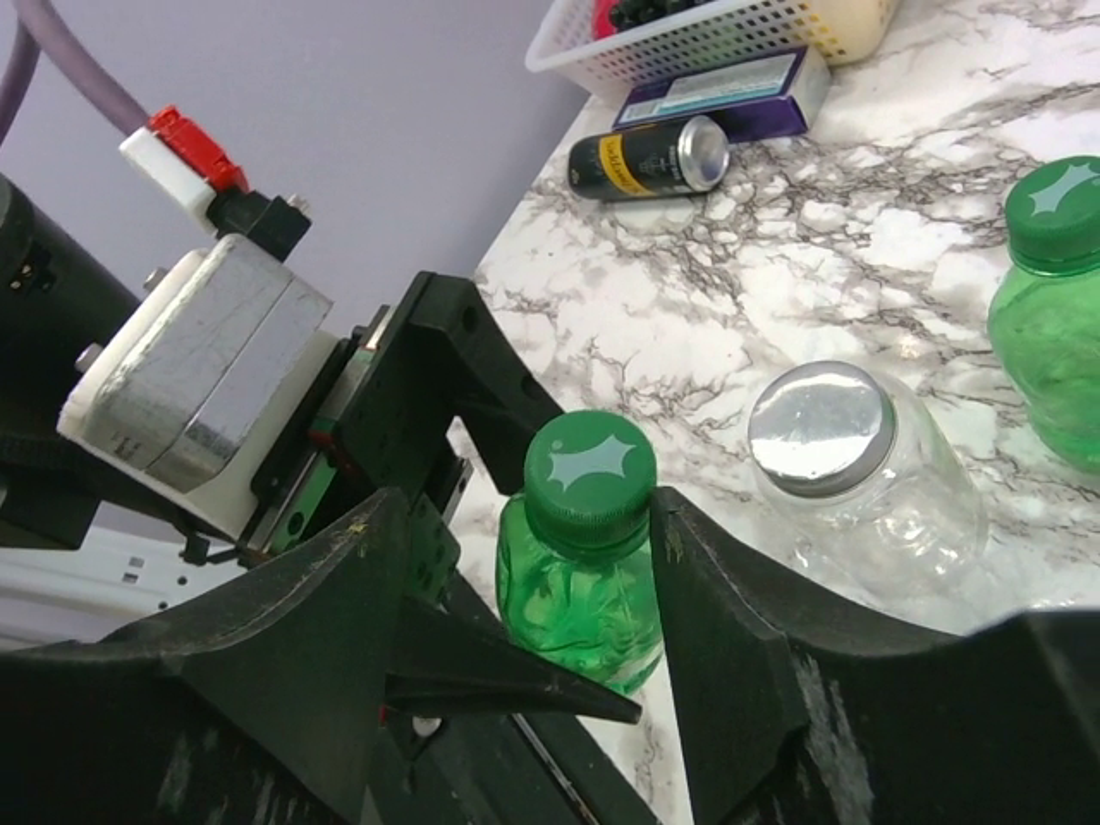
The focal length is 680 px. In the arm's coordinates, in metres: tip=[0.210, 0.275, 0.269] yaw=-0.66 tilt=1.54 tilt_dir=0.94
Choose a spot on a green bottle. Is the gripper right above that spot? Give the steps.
Green bottle: pixel (590, 499)
Where the gripper would land: (619, 558)
Gap right in the picture ≈ 0.012 m (measured parallel to the ground, though from here the point appears left of the landing spot)
Gap up in the picture ≈ -0.001 m
Picture right, in the arm's axes = (cos(yaw), sin(yaw)) = (cos(-0.66), sin(-0.66)) = (0.790, -0.613)
Picture up, in the arm's axes = (-sin(yaw), cos(yaw)) = (0.613, 0.790)
Move = gap right × picture right + gap up × picture up = 0.012 × (0.790, -0.613) + (-0.001) × (0.613, 0.790) = (0.009, -0.008) m
New position = tip + move = (0.210, 0.275) + (0.009, -0.008) = (0.219, 0.267) m
Length of the move = √(0.009² + (-0.008)²) = 0.012 m
Lined up (within 0.02 m)? 0.012 < 0.02, so yes
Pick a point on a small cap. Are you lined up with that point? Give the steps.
Small cap: pixel (822, 421)
Where the gripper would land: (619, 558)
Gap right in the picture ≈ 0.037 m
Gap up in the picture ≈ 0.075 m
Picture right, in the arm's axes = (cos(yaw), sin(yaw)) = (cos(-0.66), sin(-0.66)) = (0.790, -0.613)
Picture up, in the arm's axes = (-sin(yaw), cos(yaw)) = (0.613, 0.790)
Move = gap right × picture right + gap up × picture up = 0.037 × (0.790, -0.613) + 0.075 × (0.613, 0.790) = (0.075, 0.037) m
New position = tip + move = (0.210, 0.275) + (0.075, 0.037) = (0.285, 0.312) m
Length of the move = √(0.075² + 0.037²) = 0.084 m
Lined up (within 0.02 m)? 0.084 ≥ 0.02, so no
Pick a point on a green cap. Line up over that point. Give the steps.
Green cap: pixel (1052, 210)
Where the gripper would land: (619, 558)
Gap right in the picture ≈ 0.125 m
Gap up in the picture ≈ 0.090 m
Picture right, in the arm's axes = (cos(yaw), sin(yaw)) = (cos(-0.66), sin(-0.66)) = (0.790, -0.613)
Picture up, in the arm's axes = (-sin(yaw), cos(yaw)) = (0.613, 0.790)
Move = gap right × picture right + gap up × picture up = 0.125 × (0.790, -0.613) + 0.090 × (0.613, 0.790) = (0.154, -0.006) m
New position = tip + move = (0.210, 0.275) + (0.154, -0.006) = (0.364, 0.269) m
Length of the move = √(0.154² + (-0.006)²) = 0.154 m
Lined up before the move (within 0.02 m)? 0.154 ≥ 0.02, so no
